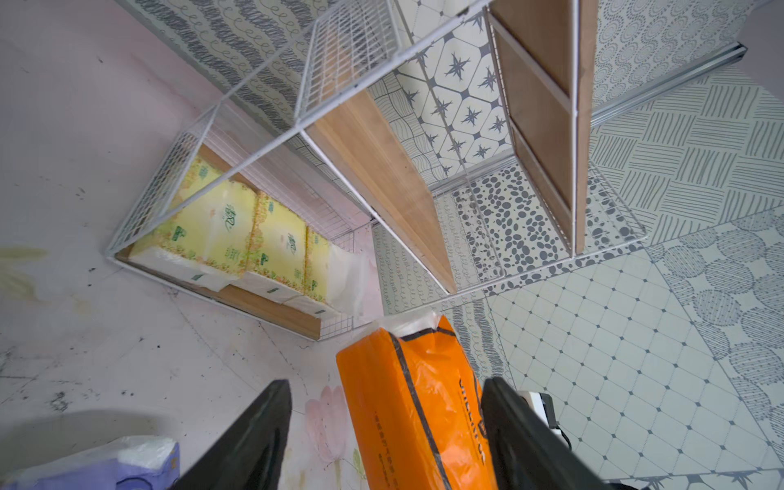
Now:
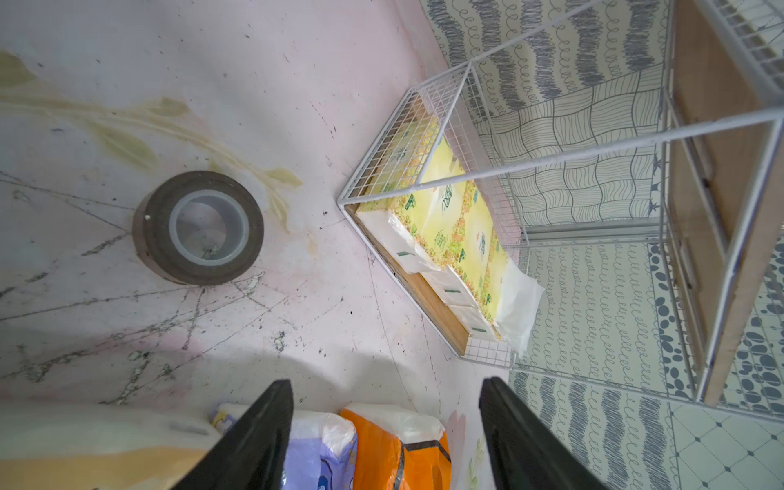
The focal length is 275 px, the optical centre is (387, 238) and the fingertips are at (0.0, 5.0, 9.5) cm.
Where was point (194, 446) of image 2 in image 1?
out of view
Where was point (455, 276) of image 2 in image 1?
[261, 277]
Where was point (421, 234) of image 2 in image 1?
[205, 255]
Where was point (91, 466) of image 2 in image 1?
out of view
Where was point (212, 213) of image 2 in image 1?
out of view
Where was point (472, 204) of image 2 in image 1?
[268, 214]
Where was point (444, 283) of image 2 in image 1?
[261, 286]
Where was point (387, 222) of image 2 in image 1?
[157, 257]
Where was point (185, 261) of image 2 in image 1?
out of view
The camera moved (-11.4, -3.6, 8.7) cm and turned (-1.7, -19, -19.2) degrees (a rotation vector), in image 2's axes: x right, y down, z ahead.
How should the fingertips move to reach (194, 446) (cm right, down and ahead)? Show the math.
Match in image 1: out of view, so can't triangulate
Depth by eye ≈ 11.6 cm
Right of the camera ≈ -8.2 cm
Down from the camera ≈ 8.2 cm
From the fingertips = (right, down, depth) - fingertips = (-8.2, 8.2, 11.6) - (0.0, 5.0, 9.5) = (-8.2, 3.2, 2.1) cm
Is that point where the fingertips would close? no
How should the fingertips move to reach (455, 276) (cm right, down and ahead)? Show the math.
Match in image 1: (261, 277)
Lens distortion: small
Corrected for the turn = (261, 277) rotated by (1.7, 19, 19.2) degrees = (355, 240)
Disparity in x = 355 - 455 = -100 px
Pixels from centre = 355 - 387 = -32 px
Depth = (focal length × move right - pixels from centre × move ahead) / disparity = (275 × (-11.4) - (-32) × 8.7) / (-100) = (-3135 - (-278.4)) / (-100) = -2856.6 / (-100) = 28.6 cm
Right of the camera ≈ 7.1 cm
Down from the camera ≈ 3.6 cm
From the fingertips = (right, down, depth) - fingertips = (7.1, 3.6, 28.6) - (0.0, 5.0, 9.5) = (7.1, -1.4, 19.1) cm
Is that point where the fingertips would close? no
